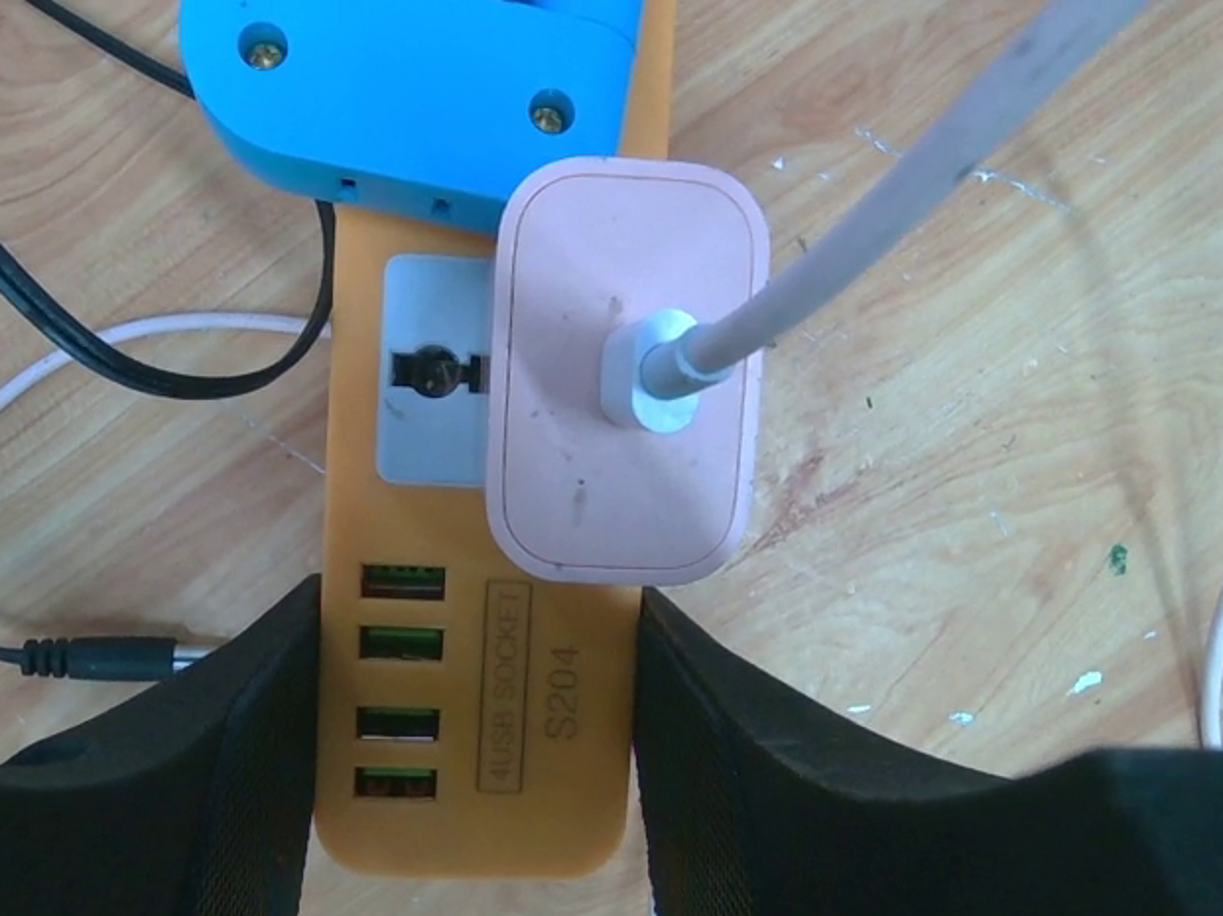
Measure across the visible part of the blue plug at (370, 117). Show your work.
True size: about 5.1 cm
Edge pixels: (207, 117), (625, 117)
Apparent size = 625 - 207 = 418 px
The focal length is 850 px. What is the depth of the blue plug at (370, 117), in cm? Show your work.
Depth = focal length * true size / apparent size = 850 * 5.1 / 418 = 10.4 cm
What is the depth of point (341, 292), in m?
0.117
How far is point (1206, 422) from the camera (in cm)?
16.5
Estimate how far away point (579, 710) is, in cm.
12.2
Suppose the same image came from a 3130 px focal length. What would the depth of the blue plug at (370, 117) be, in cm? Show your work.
Depth = focal length * true size / apparent size = 3130 * 5.1 / 418 = 38.2 cm
